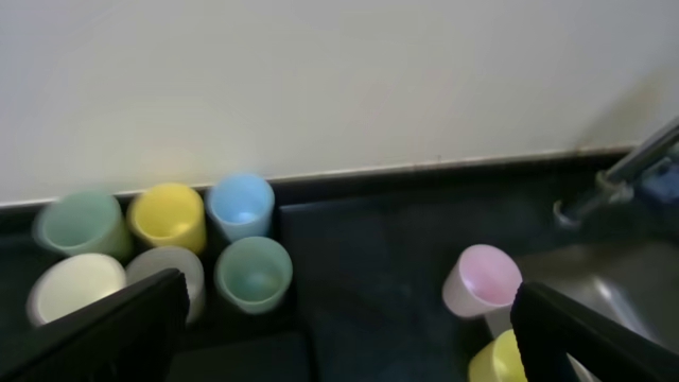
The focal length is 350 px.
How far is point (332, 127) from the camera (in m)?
0.434
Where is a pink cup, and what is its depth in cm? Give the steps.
Location: (484, 279)
Edges: (466, 317), (499, 250)
Span in pixels = √((499 − 466)² + (317 − 250)²) = 75 px
True span ≈ 9.7 cm
Distance from the camera = focal length × true span ÷ span in pixels = 350 × 9.7 ÷ 75 = 45.3 cm
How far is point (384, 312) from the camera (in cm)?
45.8
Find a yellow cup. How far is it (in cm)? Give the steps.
Location: (166, 210)
Edges: (131, 207), (204, 222)
Span in pixels = √((204 − 131)² + (222 − 207)²) = 75 px
True span ≈ 8.4 cm
Distance from the camera = focal length × true span ÷ span in pixels = 350 × 8.4 ÷ 75 = 39.2 cm
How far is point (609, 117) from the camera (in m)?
0.574
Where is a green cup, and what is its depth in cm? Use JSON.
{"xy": [79, 227], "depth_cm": 40.2}
